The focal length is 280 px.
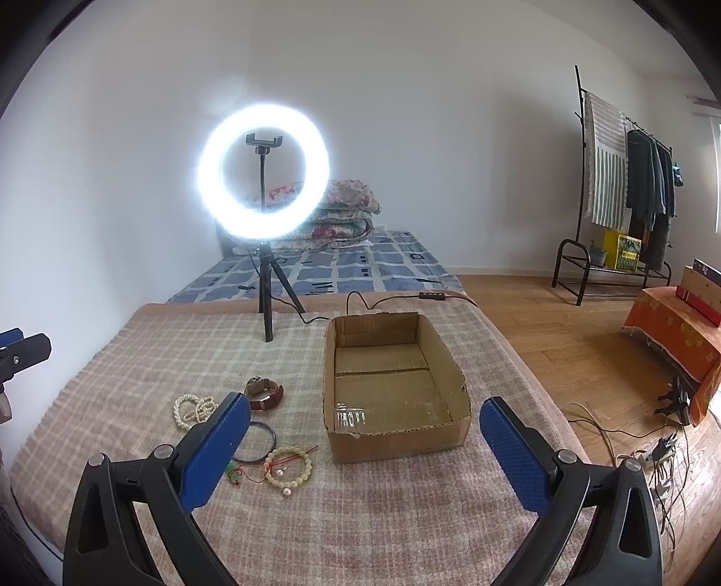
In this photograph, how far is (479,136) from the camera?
1.457 meters

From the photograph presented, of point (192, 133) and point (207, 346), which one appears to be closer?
point (207, 346)

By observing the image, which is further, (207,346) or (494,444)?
(207,346)

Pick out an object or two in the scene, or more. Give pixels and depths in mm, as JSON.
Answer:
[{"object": "open brown cardboard box", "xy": [392, 397], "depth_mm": 392}, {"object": "small green charm", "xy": [234, 474], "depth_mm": 269}]

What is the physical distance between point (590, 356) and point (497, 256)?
42.79 inches

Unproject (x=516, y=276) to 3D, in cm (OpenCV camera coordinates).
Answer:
(115.8, -27.7, 186.3)

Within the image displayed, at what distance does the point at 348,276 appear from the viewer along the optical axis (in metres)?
0.940

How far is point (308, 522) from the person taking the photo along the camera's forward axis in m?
0.224

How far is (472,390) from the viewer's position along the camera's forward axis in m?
0.400

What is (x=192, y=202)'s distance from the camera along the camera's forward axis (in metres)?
0.944

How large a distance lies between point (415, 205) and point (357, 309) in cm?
128.8

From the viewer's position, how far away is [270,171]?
151.7cm

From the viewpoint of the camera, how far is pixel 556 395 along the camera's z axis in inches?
30.67

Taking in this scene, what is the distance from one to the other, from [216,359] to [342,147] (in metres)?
1.538

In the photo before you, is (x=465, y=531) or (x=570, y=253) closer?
(x=465, y=531)

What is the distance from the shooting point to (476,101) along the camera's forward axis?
1338 mm

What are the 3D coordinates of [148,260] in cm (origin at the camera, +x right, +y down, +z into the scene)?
(-71.0, -17.7, 70.7)

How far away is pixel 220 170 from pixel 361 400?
510 millimetres
